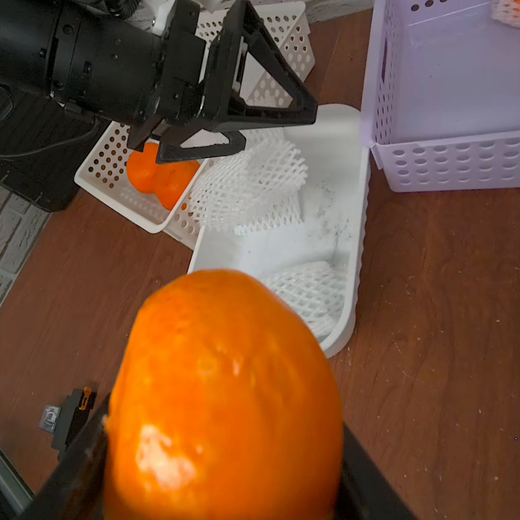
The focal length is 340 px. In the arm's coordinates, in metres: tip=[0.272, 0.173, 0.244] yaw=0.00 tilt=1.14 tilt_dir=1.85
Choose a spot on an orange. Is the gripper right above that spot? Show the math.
Orange: pixel (219, 391)
Going straight down, the gripper lands at: (217, 410)
Gap right in the image: about 0.020 m
Gap up in the image: about -0.001 m
Image right, in the arm's axes = (cos(yaw), sin(yaw)) = (cos(0.00), sin(0.00)) = (1.000, 0.000)
Image up, in the arm's axes = (-sin(yaw), cos(yaw)) = (0.000, 1.000)
Move = gap right * image right + gap up * image up = 0.020 * (1.000, 0.000) + (-0.001) * (0.000, 1.000) = (0.020, -0.001) m
Goal = tip + move = (0.272, 0.173) + (0.020, -0.001) = (0.292, 0.172) m
Length of the move = sqrt(0.020^2 + (-0.001)^2) = 0.02002 m
Lined up (within 0.02 m)? 0.02002 >= 0.02, so no
